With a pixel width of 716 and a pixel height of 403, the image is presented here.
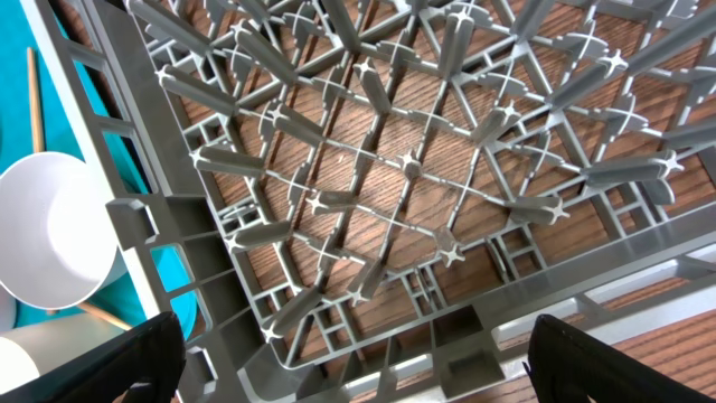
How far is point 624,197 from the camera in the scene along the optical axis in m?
0.239

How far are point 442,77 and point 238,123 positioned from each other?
0.539 feet

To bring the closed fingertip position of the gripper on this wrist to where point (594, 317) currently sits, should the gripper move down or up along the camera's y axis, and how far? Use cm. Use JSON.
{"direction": "down", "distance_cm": 2.2}

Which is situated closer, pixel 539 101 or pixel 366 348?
pixel 539 101

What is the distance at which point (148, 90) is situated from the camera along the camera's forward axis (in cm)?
27.2

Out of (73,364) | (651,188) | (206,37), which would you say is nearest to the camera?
(73,364)

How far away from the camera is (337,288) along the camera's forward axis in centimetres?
28.0

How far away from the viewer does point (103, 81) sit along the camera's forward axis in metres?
0.320

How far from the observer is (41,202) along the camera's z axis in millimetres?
308

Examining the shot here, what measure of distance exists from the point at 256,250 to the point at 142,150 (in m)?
0.110

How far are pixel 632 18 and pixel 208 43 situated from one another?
30.3 centimetres

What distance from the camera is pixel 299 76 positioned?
0.272 metres

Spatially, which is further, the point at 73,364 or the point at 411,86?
the point at 411,86

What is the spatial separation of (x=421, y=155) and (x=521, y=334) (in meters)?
0.135

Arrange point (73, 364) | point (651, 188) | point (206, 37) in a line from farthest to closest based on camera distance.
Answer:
point (206, 37)
point (651, 188)
point (73, 364)

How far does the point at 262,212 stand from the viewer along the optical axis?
27.5 centimetres

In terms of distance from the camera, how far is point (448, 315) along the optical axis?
0.850ft

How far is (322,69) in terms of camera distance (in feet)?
0.925

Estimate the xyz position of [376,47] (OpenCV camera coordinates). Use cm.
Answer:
(1.6, -10.9, 25.9)

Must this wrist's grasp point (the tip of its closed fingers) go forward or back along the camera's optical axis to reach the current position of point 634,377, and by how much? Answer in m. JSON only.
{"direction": "back", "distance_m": 0.033}

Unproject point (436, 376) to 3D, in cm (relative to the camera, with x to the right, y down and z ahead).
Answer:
(4.2, 9.1, 18.5)

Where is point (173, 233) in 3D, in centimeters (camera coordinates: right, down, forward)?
(-11.8, 2.2, 23.5)

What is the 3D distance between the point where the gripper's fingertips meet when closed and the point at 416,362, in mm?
135

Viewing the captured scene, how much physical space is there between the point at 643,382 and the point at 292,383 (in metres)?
0.227

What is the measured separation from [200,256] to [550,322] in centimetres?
22.9

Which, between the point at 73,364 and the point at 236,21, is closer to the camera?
the point at 73,364

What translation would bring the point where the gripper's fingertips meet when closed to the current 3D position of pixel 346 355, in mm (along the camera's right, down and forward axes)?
(-6, 82, 176)
